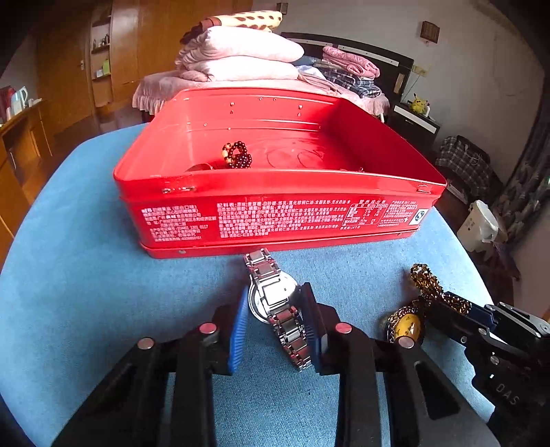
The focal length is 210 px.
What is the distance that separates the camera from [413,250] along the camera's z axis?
169 millimetres

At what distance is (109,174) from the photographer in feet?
0.623

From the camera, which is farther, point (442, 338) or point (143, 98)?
point (143, 98)

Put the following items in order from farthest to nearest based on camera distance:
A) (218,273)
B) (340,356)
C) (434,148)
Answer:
1. (434,148)
2. (218,273)
3. (340,356)

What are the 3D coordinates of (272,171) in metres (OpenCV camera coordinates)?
(-0.001, -0.030, 0.098)

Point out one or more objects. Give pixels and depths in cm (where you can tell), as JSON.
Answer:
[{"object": "necklace", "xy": [426, 282]}, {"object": "blue cloth table", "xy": [86, 275]}, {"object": "silver watch", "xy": [275, 299], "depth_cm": 11.0}, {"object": "dark bead bracelet", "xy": [237, 155]}, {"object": "open red tin", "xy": [275, 213], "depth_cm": 12.1}]

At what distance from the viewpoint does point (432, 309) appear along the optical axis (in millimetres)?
112

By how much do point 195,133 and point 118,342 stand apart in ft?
0.901

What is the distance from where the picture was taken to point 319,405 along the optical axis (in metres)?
0.085

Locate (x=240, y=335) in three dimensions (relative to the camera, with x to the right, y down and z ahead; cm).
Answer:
(-1.5, 4.3, 8.3)

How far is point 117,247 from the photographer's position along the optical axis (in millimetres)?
133

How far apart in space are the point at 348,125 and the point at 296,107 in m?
0.081

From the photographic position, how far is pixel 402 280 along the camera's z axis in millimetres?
146

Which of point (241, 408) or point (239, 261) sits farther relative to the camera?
point (239, 261)

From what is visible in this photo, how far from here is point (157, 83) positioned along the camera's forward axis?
3.444 ft

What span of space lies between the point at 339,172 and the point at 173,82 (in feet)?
4.465

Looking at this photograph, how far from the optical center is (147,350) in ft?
0.194

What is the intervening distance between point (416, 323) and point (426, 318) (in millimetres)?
17
